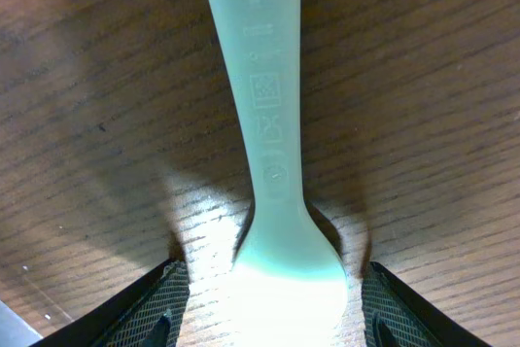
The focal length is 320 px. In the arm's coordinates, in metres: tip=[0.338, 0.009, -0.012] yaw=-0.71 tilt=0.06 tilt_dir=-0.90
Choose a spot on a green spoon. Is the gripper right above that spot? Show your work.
Green spoon: pixel (289, 275)
Going straight down, the gripper lands at: (269, 286)
Offset right in the picture ~ 0.006 m
Offset up in the picture ~ 0.007 m
Picture right, in the arm's axes = (cos(yaw), sin(yaw)) = (cos(-0.71), sin(-0.71)) = (0.758, -0.652)
Picture up, in the arm's axes = (-sin(yaw), cos(yaw)) = (0.652, 0.758)
Move = offset right * picture right + offset up * picture up = 0.006 * (0.758, -0.652) + 0.007 * (0.652, 0.758) = (0.009, 0.001) m
Target = tip + move = (0.338, 0.009) + (0.009, 0.001) = (0.347, 0.010) m
Distance to move = sqrt(0.009**2 + 0.001**2) = 0.009 m
Lined up (within 0.02 m)? 0.009 < 0.02, so yes
